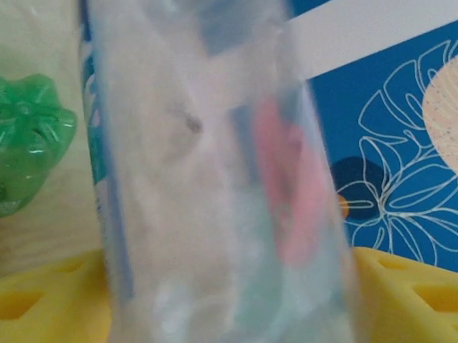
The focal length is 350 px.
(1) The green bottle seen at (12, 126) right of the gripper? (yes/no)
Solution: no
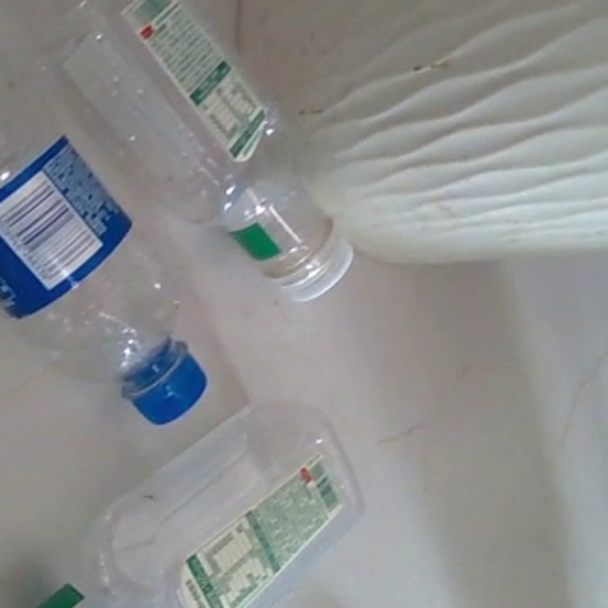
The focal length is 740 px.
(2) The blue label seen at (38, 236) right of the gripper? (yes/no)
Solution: no
